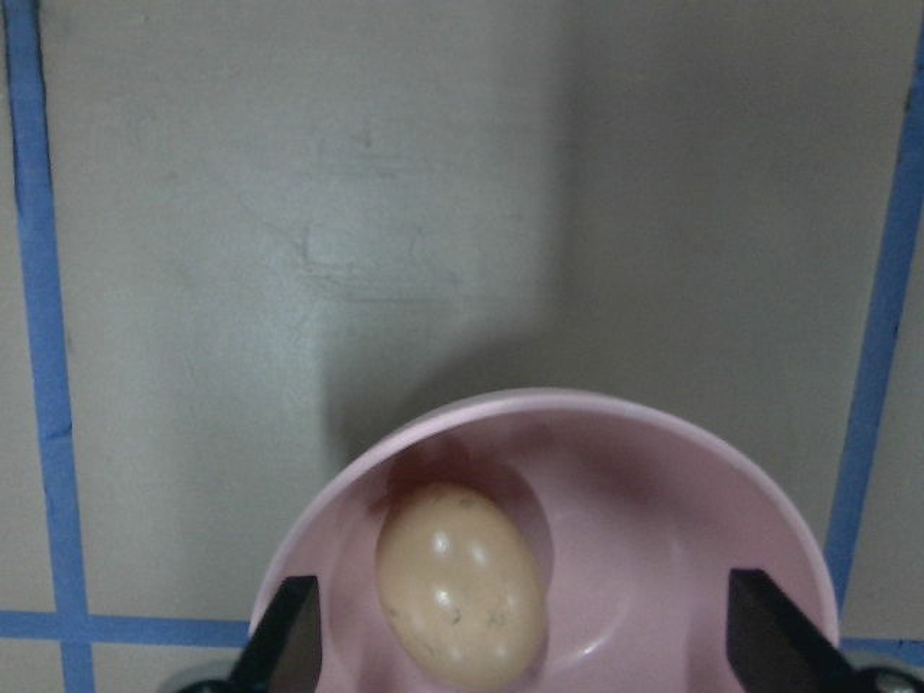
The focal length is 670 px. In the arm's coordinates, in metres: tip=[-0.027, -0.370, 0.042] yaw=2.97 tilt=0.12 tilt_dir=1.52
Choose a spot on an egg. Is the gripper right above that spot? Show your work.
Egg: at (456, 571)
Spot straight below the gripper: (513, 564)
Gap right in the image ≈ -0.015 m
Gap up in the image ≈ 0.000 m
Image right, in the arm's axes = (cos(yaw), sin(yaw)) = (cos(2.97), sin(2.97)) = (-0.985, 0.171)
Image up, in the arm's axes = (-sin(yaw), cos(yaw)) = (-0.171, -0.985)
Move = gap right × image right + gap up × image up = -0.015 × (-0.985, 0.171) + 0.000 × (-0.171, -0.985) = (0.015, -0.003) m
Goal = tip + move = (-0.027, -0.370) + (0.015, -0.003) = (-0.012, -0.373) m
Distance to move = √(0.015² + (-0.003)²) = 0.015 m
Lined up (within 0.02 m)? 0.015 < 0.02, so yes
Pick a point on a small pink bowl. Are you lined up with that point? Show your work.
Small pink bowl: at (637, 508)
Spot straight below the gripper: (513, 564)
Gap right in the image ≈ 0.037 m
Gap up in the image ≈ 0.004 m
Image right, in the arm's axes = (cos(yaw), sin(yaw)) = (cos(2.97), sin(2.97)) = (-0.985, 0.171)
Image up, in the arm's axes = (-sin(yaw), cos(yaw)) = (-0.171, -0.985)
Move = gap right × image right + gap up × image up = 0.037 × (-0.985, 0.171) + 0.004 × (-0.171, -0.985) = (-0.037, 0.002) m
Goal = tip + move = (-0.027, -0.370) + (-0.037, 0.002) = (-0.064, -0.368) m
Distance to move = √((-0.037)² + 0.002²) = 0.037 m
Lined up (within 0.02 m)? 0.037 ≥ 0.02, so no
